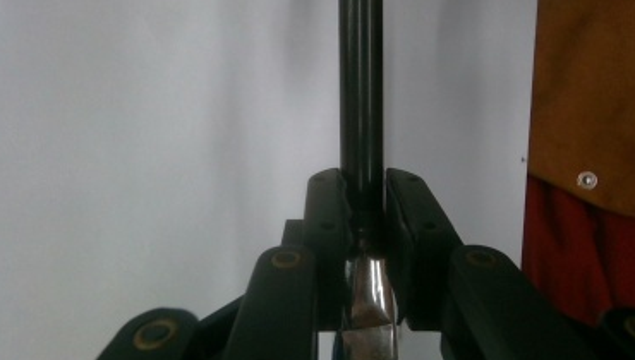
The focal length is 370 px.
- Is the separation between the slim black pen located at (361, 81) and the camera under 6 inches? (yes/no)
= Yes.
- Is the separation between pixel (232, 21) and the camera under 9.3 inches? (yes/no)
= Yes.
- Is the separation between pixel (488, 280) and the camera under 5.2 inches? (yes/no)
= Yes.
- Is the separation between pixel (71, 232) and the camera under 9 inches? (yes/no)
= Yes.
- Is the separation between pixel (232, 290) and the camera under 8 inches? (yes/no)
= Yes.
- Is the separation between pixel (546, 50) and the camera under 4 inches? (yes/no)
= No.
